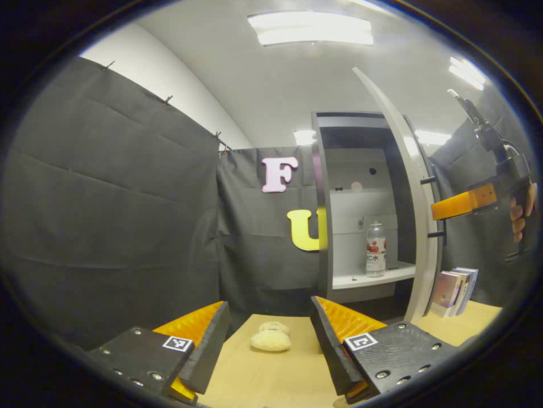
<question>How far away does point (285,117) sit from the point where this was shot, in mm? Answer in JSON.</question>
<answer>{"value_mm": 2709}</answer>
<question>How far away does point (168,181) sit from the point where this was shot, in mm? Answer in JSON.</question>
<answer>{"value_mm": 911}</answer>
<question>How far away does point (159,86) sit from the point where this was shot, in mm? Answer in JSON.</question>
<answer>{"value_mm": 1088}</answer>
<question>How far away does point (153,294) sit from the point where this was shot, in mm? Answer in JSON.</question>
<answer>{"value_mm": 642}</answer>
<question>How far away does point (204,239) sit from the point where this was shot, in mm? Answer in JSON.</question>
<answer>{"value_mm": 1110}</answer>
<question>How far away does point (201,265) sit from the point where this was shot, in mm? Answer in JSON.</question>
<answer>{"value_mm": 1034}</answer>
